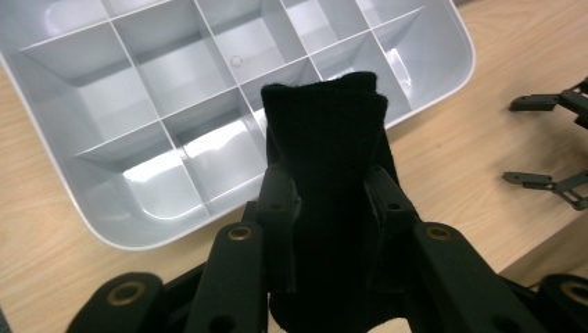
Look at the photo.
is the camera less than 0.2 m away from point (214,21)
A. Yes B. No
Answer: B
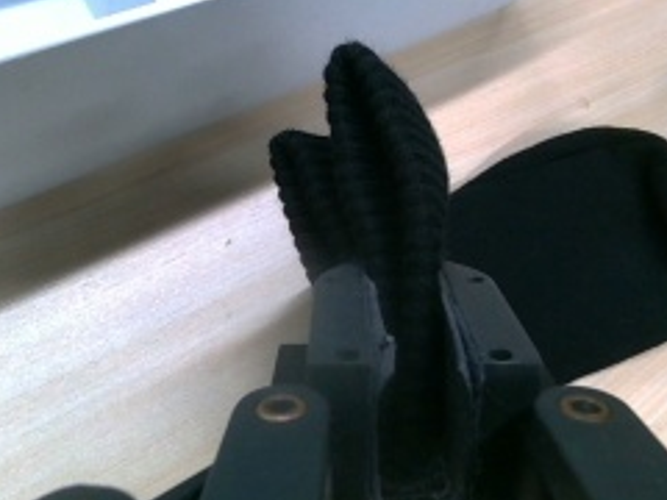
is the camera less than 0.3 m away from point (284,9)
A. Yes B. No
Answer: A
